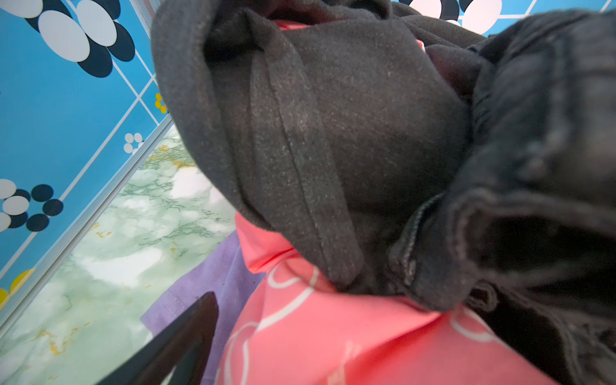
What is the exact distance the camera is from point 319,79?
0.07 metres

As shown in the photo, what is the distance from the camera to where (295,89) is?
0.07m

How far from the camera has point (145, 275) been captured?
0.17 meters

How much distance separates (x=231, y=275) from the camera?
15.7 centimetres

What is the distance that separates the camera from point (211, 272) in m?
0.17

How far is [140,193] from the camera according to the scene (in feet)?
0.74

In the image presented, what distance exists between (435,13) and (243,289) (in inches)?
18.14

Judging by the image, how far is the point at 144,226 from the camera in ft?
0.67

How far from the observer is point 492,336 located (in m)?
0.06

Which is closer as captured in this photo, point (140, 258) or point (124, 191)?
point (140, 258)

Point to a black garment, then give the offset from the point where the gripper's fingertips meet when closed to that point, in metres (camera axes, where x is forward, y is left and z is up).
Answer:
[350,116], offset (-0.025, -0.011, 0.070)

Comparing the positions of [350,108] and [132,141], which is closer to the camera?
[350,108]

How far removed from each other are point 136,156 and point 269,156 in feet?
1.24

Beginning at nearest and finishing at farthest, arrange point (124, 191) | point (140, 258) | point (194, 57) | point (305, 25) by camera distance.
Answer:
point (194, 57) → point (305, 25) → point (140, 258) → point (124, 191)

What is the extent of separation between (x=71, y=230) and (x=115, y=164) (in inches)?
3.70

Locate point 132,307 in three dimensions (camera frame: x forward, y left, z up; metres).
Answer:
(0.159, 0.139, -0.088)

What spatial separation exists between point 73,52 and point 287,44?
0.35m

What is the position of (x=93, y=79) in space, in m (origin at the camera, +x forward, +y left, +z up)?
(0.275, 0.289, 0.119)
